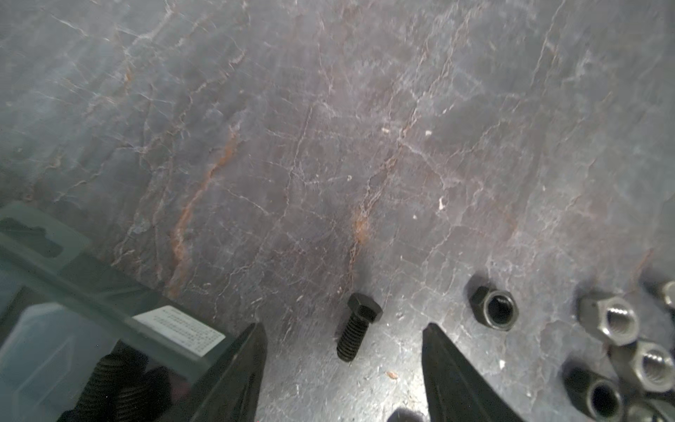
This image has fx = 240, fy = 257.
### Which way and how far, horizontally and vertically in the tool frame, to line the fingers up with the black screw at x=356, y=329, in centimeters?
right by 1 centimeter; down by 3 centimeters

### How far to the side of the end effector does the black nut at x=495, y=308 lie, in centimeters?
right by 9 centimeters

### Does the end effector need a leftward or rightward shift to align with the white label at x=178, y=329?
left

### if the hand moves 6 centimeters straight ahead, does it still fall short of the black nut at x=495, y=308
no

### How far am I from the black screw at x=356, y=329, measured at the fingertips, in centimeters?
about 4 centimeters

